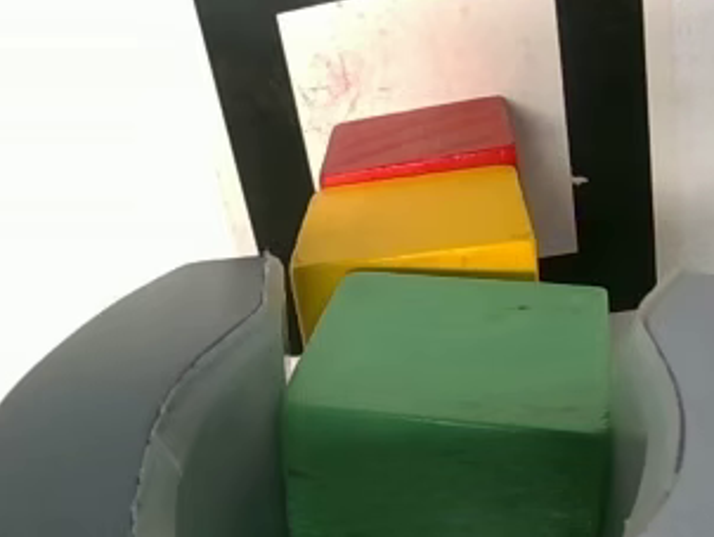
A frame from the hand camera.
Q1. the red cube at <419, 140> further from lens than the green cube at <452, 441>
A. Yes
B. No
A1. A

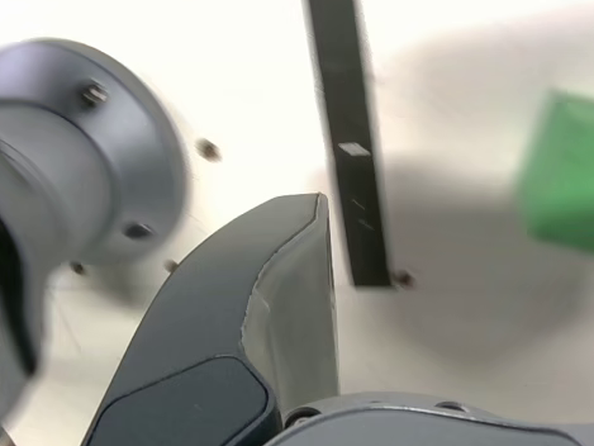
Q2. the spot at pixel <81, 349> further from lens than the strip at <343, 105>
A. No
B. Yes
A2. B

